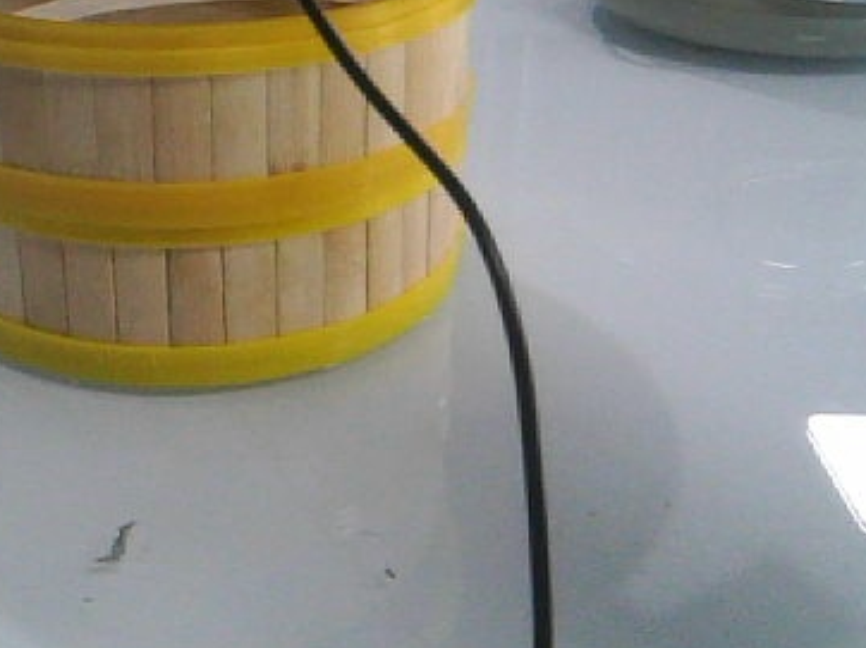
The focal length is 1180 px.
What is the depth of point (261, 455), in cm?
37.5
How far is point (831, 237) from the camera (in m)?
0.504
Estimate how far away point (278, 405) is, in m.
0.400
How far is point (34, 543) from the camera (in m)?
0.339
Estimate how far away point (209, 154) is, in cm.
36.8
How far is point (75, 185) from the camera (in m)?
0.374
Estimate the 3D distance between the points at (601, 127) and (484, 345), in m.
0.228
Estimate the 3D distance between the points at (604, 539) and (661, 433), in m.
0.059
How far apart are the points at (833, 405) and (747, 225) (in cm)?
13.7
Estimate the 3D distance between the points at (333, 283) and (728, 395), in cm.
14.0
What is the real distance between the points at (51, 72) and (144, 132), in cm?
3.4
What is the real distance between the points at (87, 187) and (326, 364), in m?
0.106
